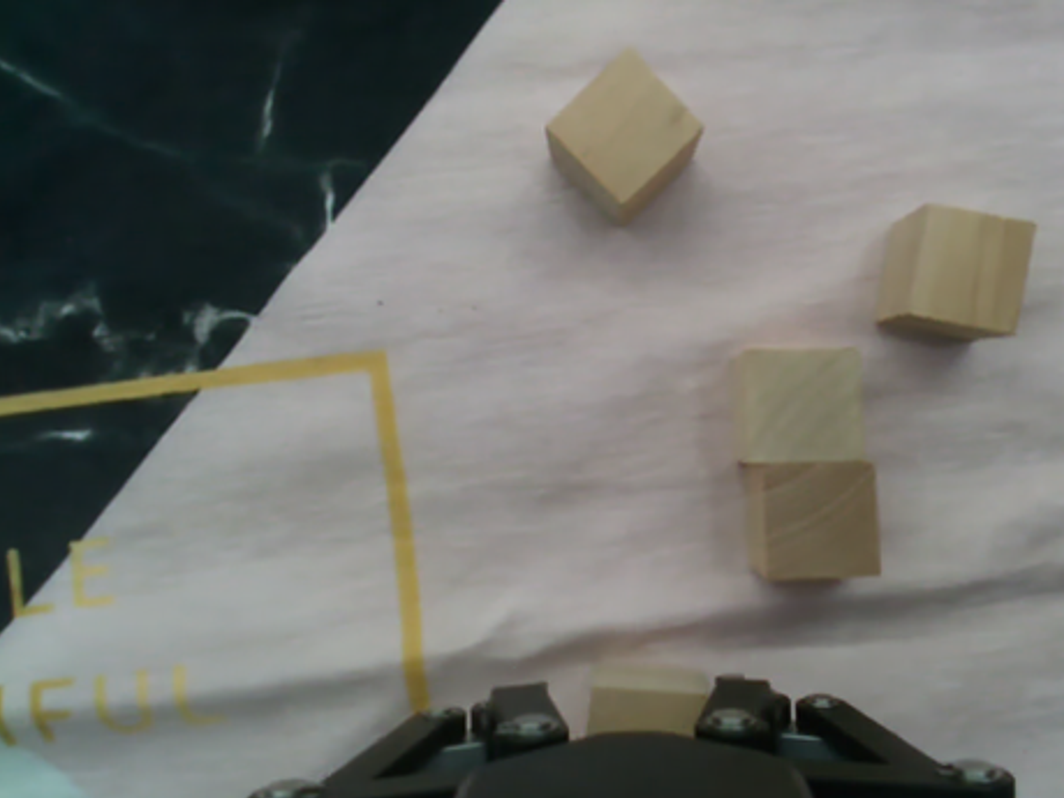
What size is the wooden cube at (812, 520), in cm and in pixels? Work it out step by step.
Actual size ≈ 3.4 cm
Endpoints: (747, 523), (877, 519)
Size in the image = √((877 − 747)² + (523 − 519)²) = 130 px
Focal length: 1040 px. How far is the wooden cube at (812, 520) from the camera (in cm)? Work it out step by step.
Distance = focal length × actual size ÷ size in the image = 1040 × 3.4 ÷ 130 = 27.2 cm
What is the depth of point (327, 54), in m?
0.30
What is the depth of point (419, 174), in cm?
29.6
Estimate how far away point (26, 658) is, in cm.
28.5
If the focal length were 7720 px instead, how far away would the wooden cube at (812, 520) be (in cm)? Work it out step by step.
Distance = focal length × actual size ÷ size in the image = 7720 × 3.4 ÷ 130 = 201.9 cm
